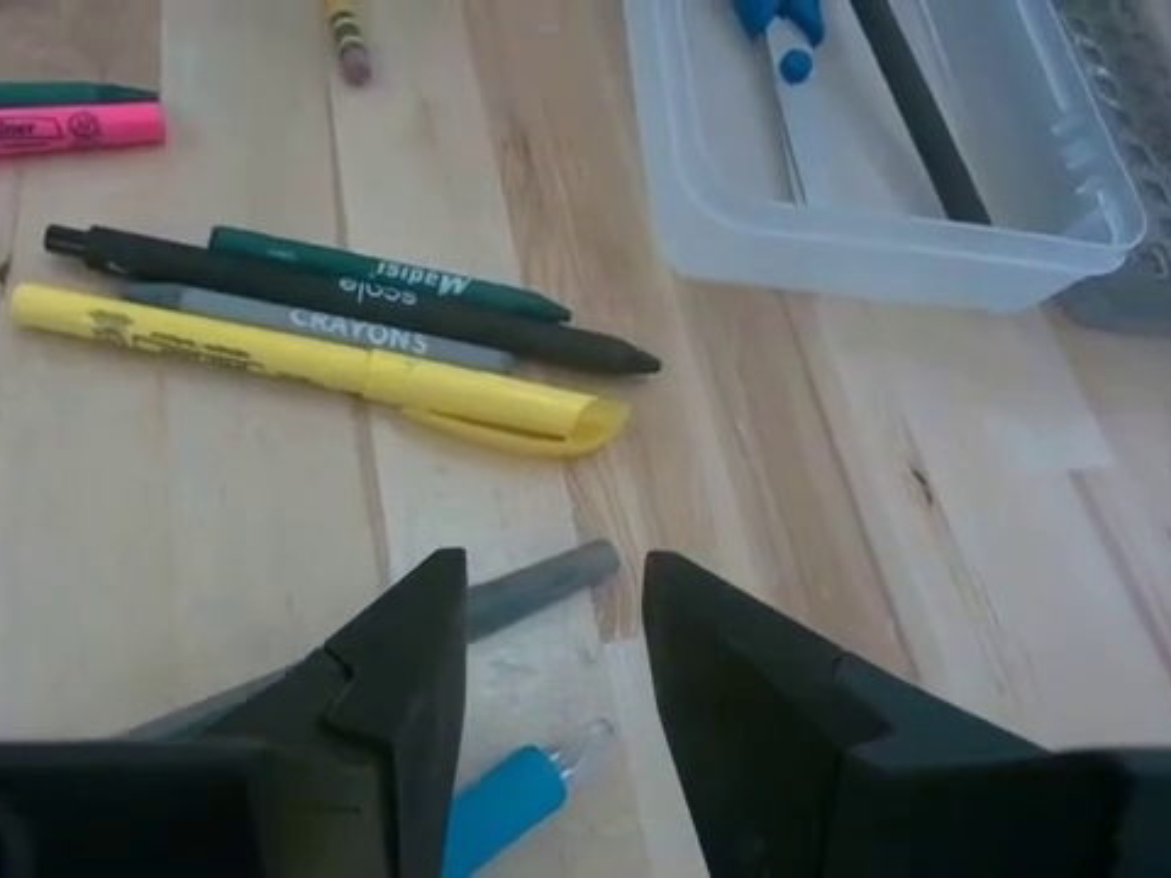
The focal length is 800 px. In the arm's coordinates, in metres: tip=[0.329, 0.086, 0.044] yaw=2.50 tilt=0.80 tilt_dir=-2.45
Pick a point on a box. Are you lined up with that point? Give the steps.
Box: at (872, 232)
Where the gripper would land, going straight down: (465, 650)
Offset right in the picture ~ 0.090 m
Offset up in the picture ~ 0.096 m
Picture right, in the arm's axes = (cos(yaw), sin(yaw)) = (cos(2.50), sin(2.50)) = (-0.801, 0.598)
Picture up, in the arm's axes = (-sin(yaw), cos(yaw)) = (-0.598, -0.801)
Move = offset right * picture right + offset up * picture up = 0.090 * (-0.801, 0.598) + 0.096 * (-0.598, -0.801) = (-0.129, -0.023) m
Goal = tip + move = (0.329, 0.086) + (-0.129, -0.023) = (0.200, 0.063) m
Length of the move = sqrt((-0.129)**2 + (-0.023)**2) = 0.131 m
Lined up (within 0.02 m)? 0.131 >= 0.02, so no
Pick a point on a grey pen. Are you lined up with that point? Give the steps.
Grey pen: at (542, 581)
Where the gripper would land, going straight down: (465, 650)
Offset right in the picture ~ 0.016 m
Offset up in the picture ~ 0.015 m
Picture right, in the arm's axes = (cos(yaw), sin(yaw)) = (cos(2.50), sin(2.50)) = (-0.801, 0.598)
Picture up, in the arm's axes = (-sin(yaw), cos(yaw)) = (-0.598, -0.801)
Move = offset right * picture right + offset up * picture up = 0.016 * (-0.801, 0.598) + 0.015 * (-0.598, -0.801) = (-0.022, -0.002) m
Goal = tip + move = (0.329, 0.086) + (-0.022, -0.002) = (0.307, 0.084) m
Length of the move = sqrt((-0.022)**2 + (-0.002)**2) = 0.022 m
Lined up (within 0.02 m)? 0.022 >= 0.02, so no
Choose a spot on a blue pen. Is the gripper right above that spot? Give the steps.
Blue pen: at (508, 793)
Where the gripper would land, going straight down: (465, 650)
Offset right in the picture ~ 0.007 m
Offset up in the picture ~ -0.027 m
Picture right, in the arm's axes = (cos(yaw), sin(yaw)) = (cos(2.50), sin(2.50)) = (-0.801, 0.598)
Picture up, in the arm's axes = (-sin(yaw), cos(yaw)) = (-0.598, -0.801)
Move = offset right * picture right + offset up * picture up = 0.007 * (-0.801, 0.598) + (-0.027) * (-0.598, -0.801) = (0.011, 0.026) m
Goal = tip + move = (0.329, 0.086) + (0.011, 0.026) = (0.340, 0.112) m
Length of the move = sqrt(0.011**2 + 0.026**2) = 0.028 m
Lined up (within 0.02 m)? 0.028 >= 0.02, so no
